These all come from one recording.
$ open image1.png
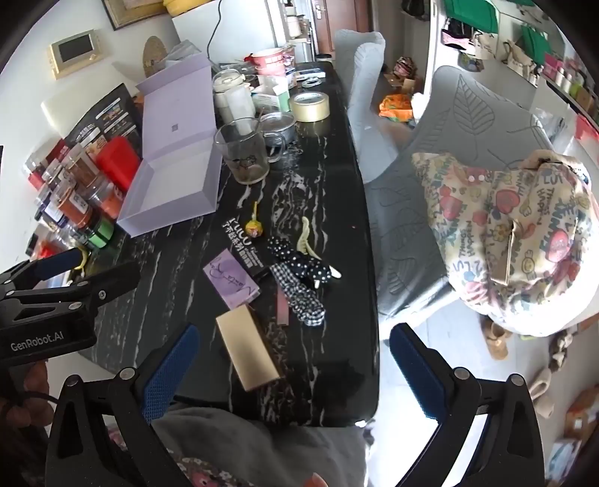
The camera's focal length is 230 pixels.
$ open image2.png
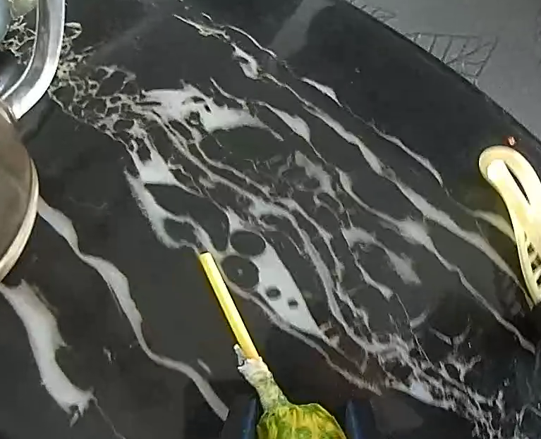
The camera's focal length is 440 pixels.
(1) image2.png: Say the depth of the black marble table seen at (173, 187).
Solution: approx. 15.5 centimeters
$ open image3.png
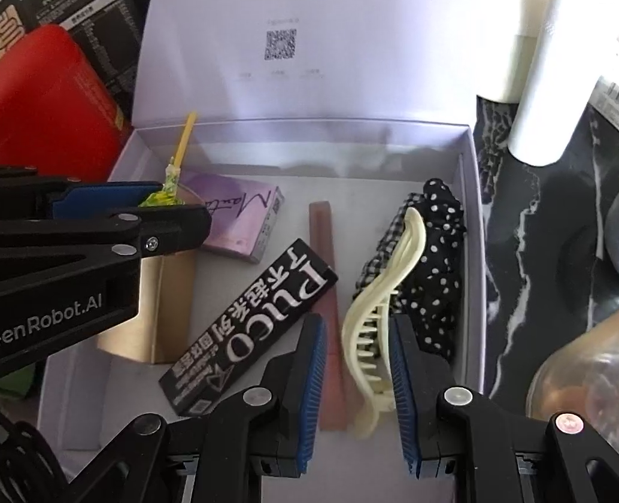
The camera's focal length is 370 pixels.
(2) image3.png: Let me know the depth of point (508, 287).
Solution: approx. 19.4 centimeters
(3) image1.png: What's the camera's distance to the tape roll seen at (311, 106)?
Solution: approx. 47.6 centimeters
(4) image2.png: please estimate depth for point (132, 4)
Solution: approx. 20.4 centimeters
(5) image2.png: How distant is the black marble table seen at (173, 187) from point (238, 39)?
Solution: approx. 8.4 centimeters
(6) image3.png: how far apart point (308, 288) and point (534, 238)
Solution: approx. 14.6 centimeters
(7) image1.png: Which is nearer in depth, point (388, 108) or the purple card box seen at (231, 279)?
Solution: the purple card box seen at (231, 279)
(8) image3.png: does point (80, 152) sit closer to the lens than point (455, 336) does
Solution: nope
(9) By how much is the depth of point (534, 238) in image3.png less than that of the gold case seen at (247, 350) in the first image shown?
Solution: 4.6 centimeters
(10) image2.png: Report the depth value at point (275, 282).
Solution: approx. 14.1 centimeters
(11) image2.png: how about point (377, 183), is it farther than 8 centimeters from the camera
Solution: yep
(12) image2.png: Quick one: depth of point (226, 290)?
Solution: approx. 13.8 centimeters
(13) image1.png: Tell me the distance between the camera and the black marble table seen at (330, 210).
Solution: approx. 37.2 centimeters
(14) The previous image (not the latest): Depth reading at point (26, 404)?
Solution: approx. 11.9 centimeters
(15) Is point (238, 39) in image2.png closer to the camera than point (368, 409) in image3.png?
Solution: nope
